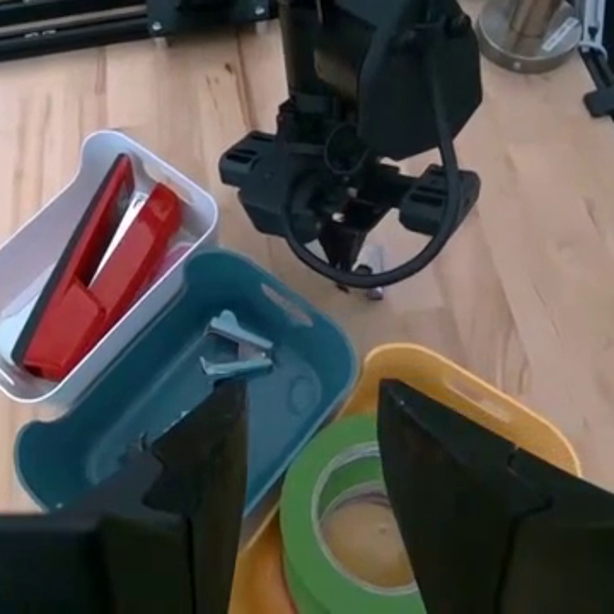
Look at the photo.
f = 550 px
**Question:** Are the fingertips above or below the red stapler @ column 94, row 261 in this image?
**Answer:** Below

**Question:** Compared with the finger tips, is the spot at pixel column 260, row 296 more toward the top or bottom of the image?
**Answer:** Top

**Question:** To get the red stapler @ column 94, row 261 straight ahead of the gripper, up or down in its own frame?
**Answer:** Down

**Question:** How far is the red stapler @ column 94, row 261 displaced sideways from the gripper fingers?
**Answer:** Left: 13.6 cm

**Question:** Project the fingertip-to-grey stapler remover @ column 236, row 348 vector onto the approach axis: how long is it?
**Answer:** ~30.1 cm

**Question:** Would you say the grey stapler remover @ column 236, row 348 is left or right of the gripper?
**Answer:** Left

